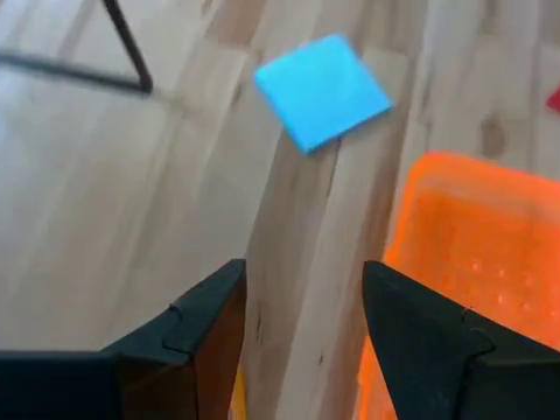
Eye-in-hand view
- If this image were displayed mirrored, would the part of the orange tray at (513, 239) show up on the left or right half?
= left
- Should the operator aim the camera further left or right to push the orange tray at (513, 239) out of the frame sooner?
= left
